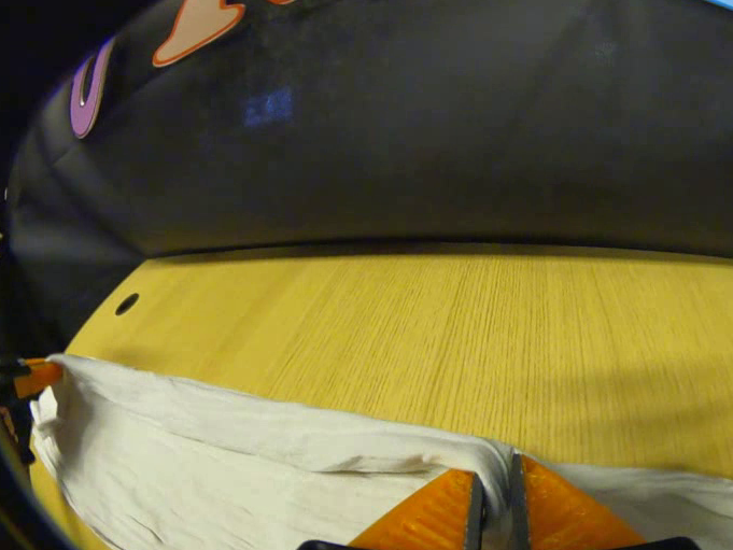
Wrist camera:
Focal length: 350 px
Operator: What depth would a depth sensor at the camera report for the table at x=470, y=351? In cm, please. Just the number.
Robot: 23.5
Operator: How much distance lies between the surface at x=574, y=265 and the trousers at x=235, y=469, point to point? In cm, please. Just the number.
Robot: 34.9
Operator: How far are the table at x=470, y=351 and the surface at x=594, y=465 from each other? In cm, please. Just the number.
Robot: 12.7
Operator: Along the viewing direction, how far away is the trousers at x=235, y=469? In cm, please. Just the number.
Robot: 17.9
